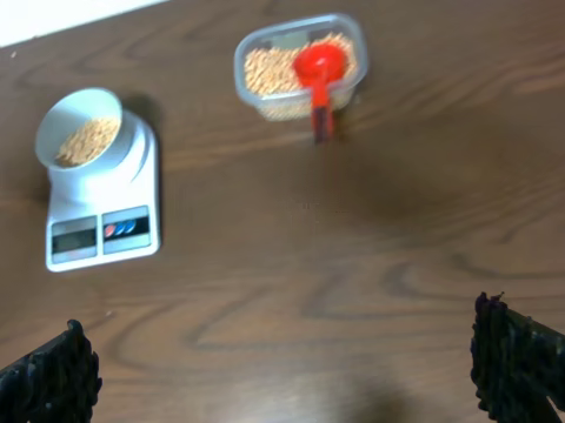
**Question:** The scale — real length?
a: 5.4 inches
b: 8.9 inches
**Answer:** b

**Question:** Wider than 3 inches? I mean the scale.
a: Yes
b: No
**Answer:** a

